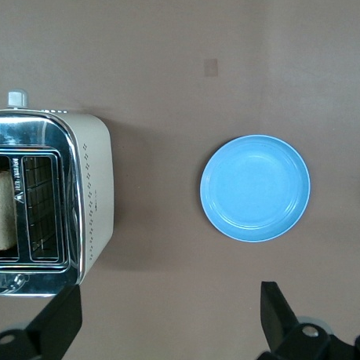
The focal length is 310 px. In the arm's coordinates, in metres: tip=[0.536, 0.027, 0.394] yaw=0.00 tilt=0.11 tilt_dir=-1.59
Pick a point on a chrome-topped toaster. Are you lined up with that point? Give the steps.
Chrome-topped toaster: pixel (37, 199)
Spot straight below the gripper: (187, 166)
Error right in the image ≈ -0.200 m
Error up in the image ≈ -0.014 m
Image right, in the arm's axes = (cos(yaw), sin(yaw)) = (cos(0.00), sin(0.00)) = (1.000, 0.000)
Image up, in the arm's axes = (-sin(yaw), cos(yaw)) = (0.000, 1.000)
Move = error right * image right + error up * image up = -0.200 * (1.000, 0.000) + (-0.014) * (0.000, 1.000) = (-0.200, -0.014) m
New position = tip + move = (0.536, 0.027) + (-0.200, -0.014) = (0.336, 0.013) m
Length of the move = sqrt((-0.200)^2 + (-0.014)^2) = 0.200 m
Lined up (within 0.02 m)? 0.200 >= 0.02, so no
